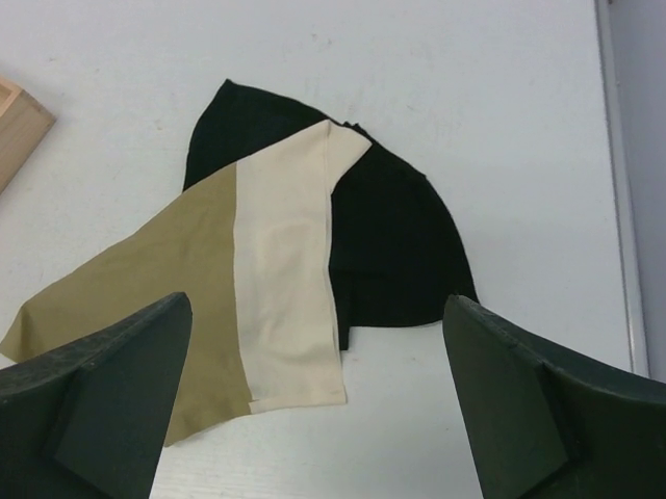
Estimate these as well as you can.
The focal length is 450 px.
The left/right displacement of the fabric @ (x=232, y=246) relative to the tool tip is 0.069 m to the left.
With respect to the gripper tips, the lateral displacement of the black garment @ (x=398, y=260) is 0.060 m to the right.
In the pointing direction, the distance still to close between the jaws and the black garment @ (x=398, y=260) is 0.137 m.
